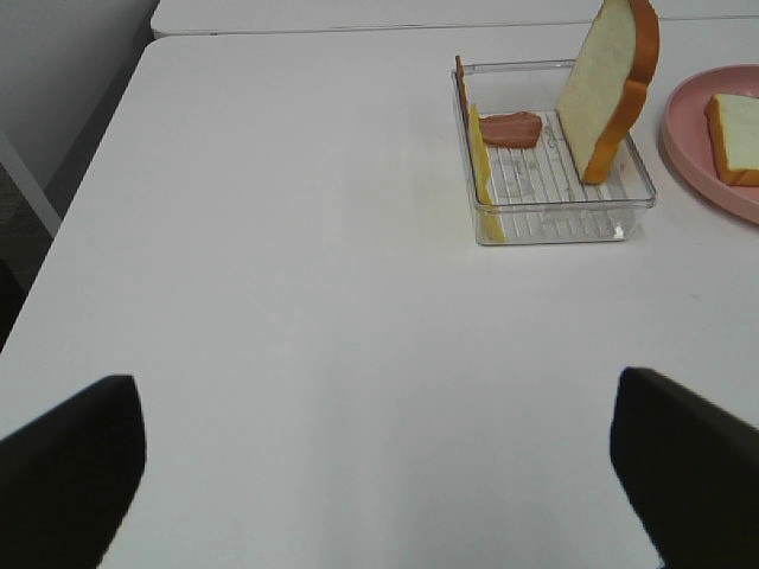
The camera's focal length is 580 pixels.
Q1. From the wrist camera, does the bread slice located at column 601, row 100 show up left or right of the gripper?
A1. Right

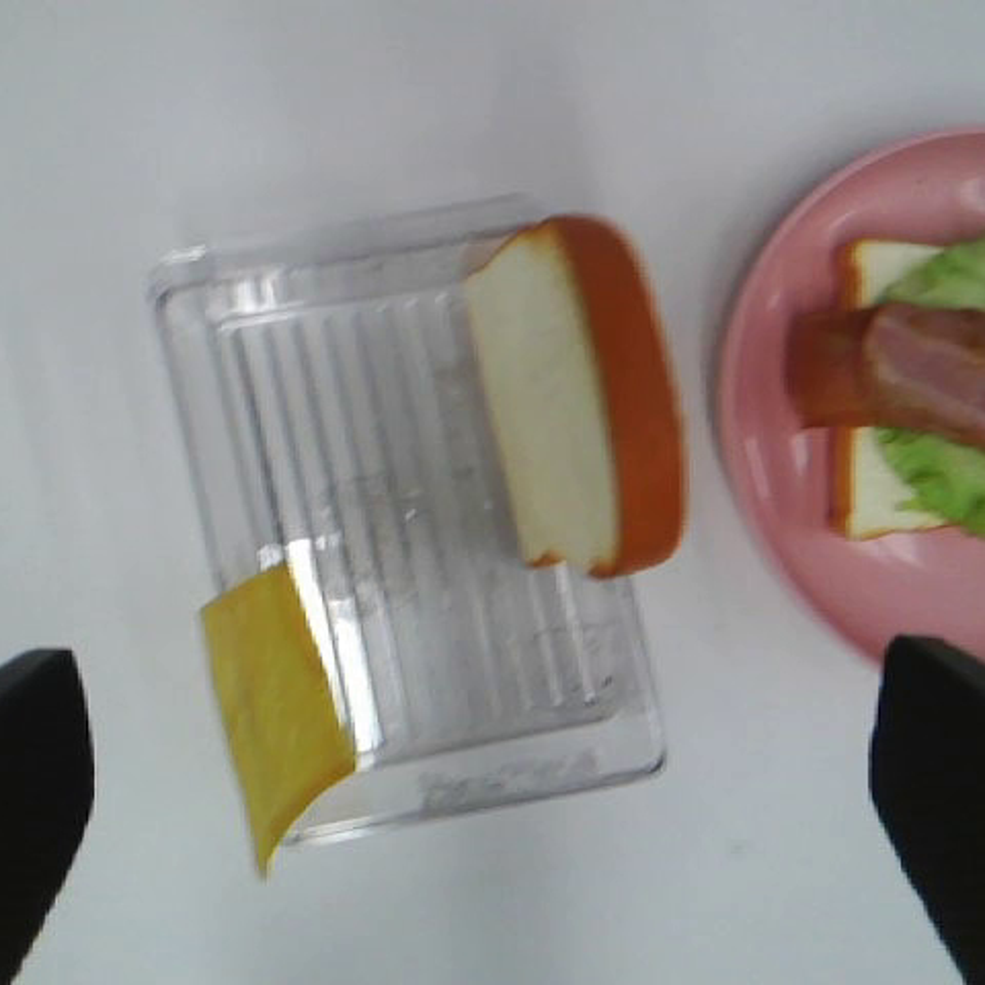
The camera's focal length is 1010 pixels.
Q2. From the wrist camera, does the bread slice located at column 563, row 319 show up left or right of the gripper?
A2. Right

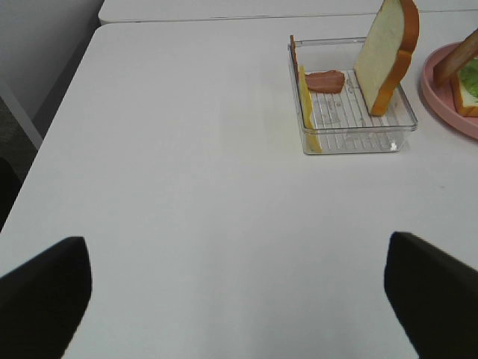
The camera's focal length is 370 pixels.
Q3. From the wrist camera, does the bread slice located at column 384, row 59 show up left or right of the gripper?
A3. Right

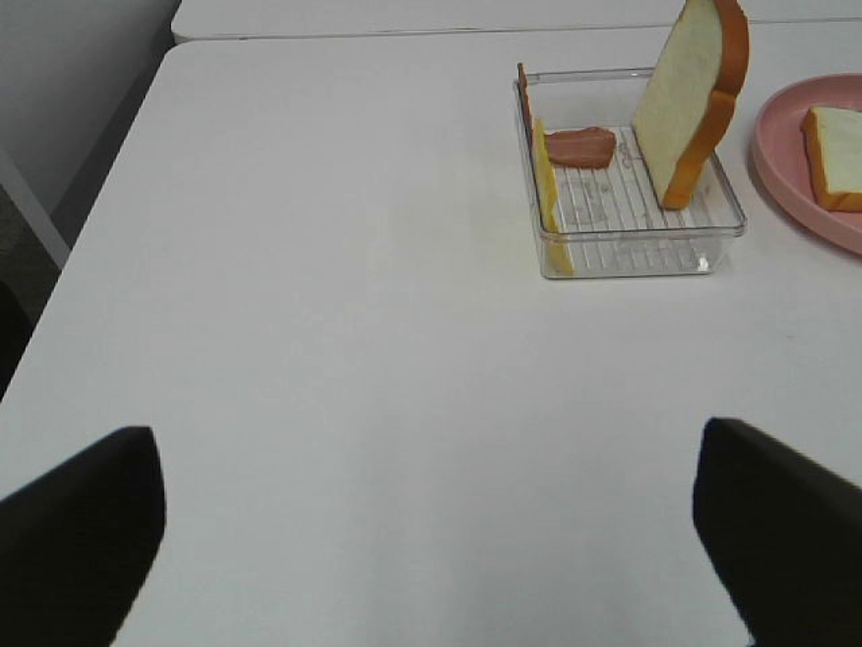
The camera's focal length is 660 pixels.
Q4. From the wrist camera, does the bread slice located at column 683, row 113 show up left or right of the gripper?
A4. Right

